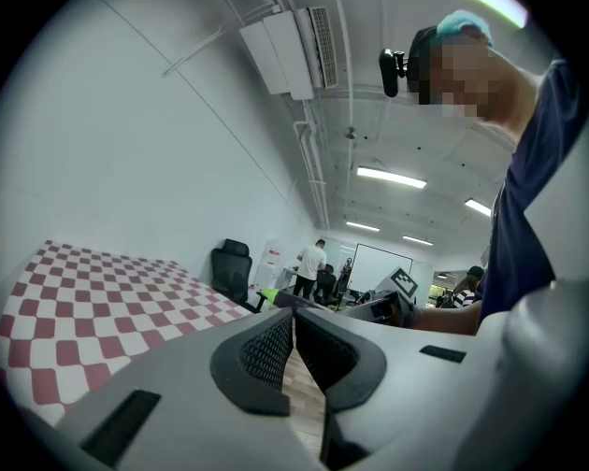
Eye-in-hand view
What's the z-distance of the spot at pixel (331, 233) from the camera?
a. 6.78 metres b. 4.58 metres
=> b
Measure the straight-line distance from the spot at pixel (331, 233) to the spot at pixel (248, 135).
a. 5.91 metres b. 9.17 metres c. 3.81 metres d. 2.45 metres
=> c
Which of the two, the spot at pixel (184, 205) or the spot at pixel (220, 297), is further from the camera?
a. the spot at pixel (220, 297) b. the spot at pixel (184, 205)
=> b
